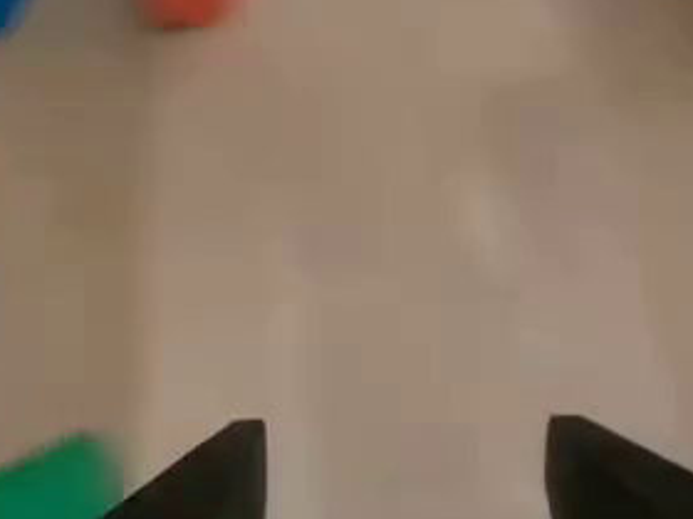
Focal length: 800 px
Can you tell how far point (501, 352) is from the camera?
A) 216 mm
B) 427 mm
A)
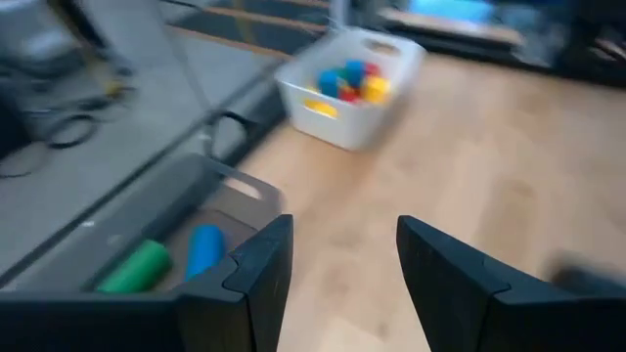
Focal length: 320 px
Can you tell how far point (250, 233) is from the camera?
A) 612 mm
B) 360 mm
B)
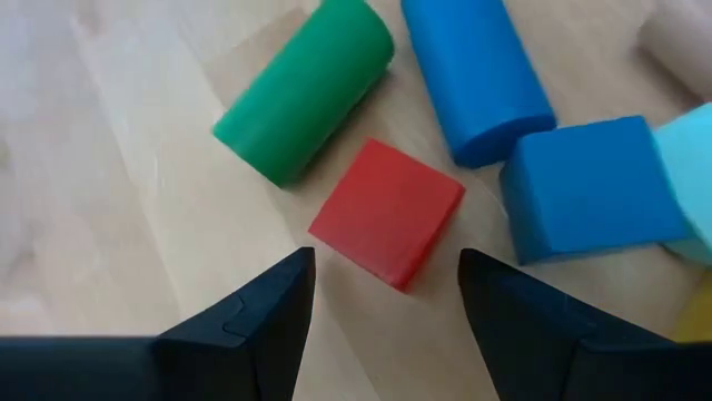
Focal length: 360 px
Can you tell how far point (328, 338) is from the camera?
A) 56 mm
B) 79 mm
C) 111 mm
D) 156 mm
C)
